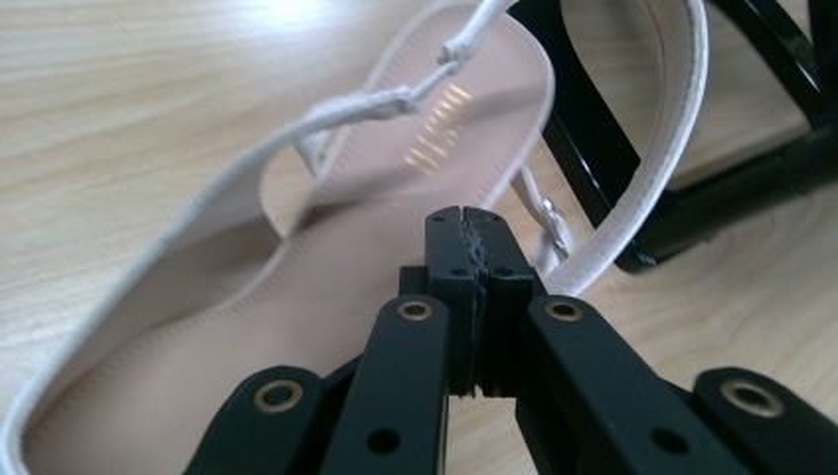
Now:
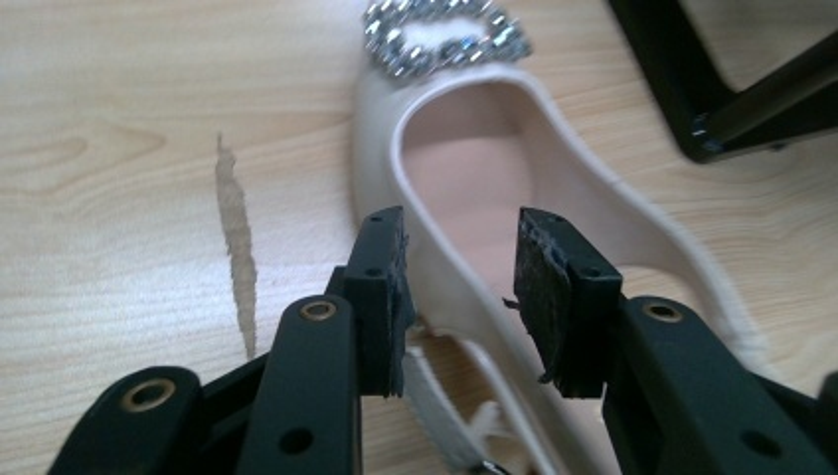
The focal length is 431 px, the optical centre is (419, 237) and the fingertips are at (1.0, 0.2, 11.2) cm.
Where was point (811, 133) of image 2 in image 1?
[740, 219]
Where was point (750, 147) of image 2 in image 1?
[684, 247]
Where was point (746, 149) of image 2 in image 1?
[681, 251]
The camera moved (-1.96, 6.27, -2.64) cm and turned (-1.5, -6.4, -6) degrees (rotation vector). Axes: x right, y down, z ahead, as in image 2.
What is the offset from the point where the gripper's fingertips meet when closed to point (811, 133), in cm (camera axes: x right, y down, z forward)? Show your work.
In image 1: (740, 219)
Lens distortion: small
With the camera's turn undone = (740, 219) rotated by (1.5, 6.4, 6) degrees = (823, 245)
Parallax in y = 245 - 133 = 112 px
Pixels from centre = 245 - 237 = 8 px
Depth = (focal length × move down - pixels from centre × move ahead) / parallax = (431 × 6.27 - 8 × (-2.64)) / 112 = (2702.37 - (-21.12)) / 112 = 2723.49 / 112 = 24.3 cm
Right of the camera ≈ 22.4 cm
Down from the camera ≈ -5.9 cm
Offset = (right, down, depth) - fingertips = (22.4, -5.9, 24.3) - (1.0, 0.2, 11.2) = (21.4, -6.1, 13.1) cm
Between the fingers? no
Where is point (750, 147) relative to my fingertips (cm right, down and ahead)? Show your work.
In image 1: (684, 247)
Lens distortion: small
With the camera's turn undone = (684, 247) rotated by (1.5, 6.4, 6) degrees = (753, 269)
Parallax in y = 269 - 147 = 122 px
Pixels from centre = 269 - 237 = 32 px
Depth = (focal length × move down - pixels from centre × move ahead) / parallax = (431 × 6.27 - 32 × (-2.64)) / 122 = (2702.37 - (-84.48)) / 122 = 2786.85 / 122 = 22.8 cm
Right of the camera ≈ 17.7 cm
Down from the camera ≈ -4.8 cm
Offset = (right, down, depth) - fingertips = (17.7, -4.8, 22.8) - (1.0, 0.2, 11.2) = (16.7, -5.0, 11.6) cm
Between the fingers? no
